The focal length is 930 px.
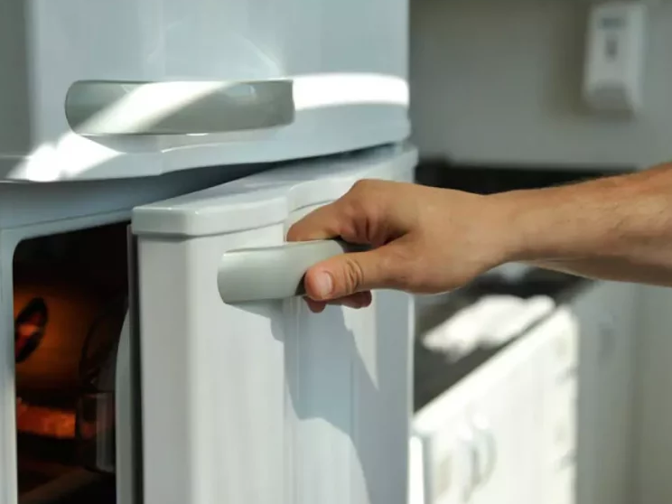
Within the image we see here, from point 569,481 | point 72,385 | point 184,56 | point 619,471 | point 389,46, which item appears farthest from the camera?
point 619,471

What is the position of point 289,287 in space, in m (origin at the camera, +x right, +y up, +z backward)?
(-0.03, -0.02, -0.52)

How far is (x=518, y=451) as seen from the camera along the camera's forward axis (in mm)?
1055

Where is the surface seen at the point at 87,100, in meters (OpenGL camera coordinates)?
(-0.12, 0.07, -0.45)

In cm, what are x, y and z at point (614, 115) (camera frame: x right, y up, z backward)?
(46, 22, -152)

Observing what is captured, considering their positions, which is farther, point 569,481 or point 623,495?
point 623,495

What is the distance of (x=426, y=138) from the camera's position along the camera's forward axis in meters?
1.69

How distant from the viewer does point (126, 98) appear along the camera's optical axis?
0.46 metres

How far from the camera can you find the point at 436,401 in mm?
908

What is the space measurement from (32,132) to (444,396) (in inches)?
23.2

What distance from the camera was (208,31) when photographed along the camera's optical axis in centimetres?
52

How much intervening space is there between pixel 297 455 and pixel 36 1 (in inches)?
12.3

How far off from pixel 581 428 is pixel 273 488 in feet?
2.77

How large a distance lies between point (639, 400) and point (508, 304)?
418 mm

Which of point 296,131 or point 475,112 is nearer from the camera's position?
point 296,131

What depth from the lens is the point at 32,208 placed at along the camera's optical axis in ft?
1.50

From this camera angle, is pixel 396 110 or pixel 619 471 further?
pixel 619 471

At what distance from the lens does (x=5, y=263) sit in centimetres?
44

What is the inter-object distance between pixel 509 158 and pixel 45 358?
1159mm

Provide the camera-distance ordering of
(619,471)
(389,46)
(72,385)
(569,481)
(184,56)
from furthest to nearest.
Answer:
(619,471) > (569,481) > (389,46) > (72,385) > (184,56)

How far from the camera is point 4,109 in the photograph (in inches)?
16.6

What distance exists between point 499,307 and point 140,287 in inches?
33.5

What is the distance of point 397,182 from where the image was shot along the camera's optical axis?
2.01 ft
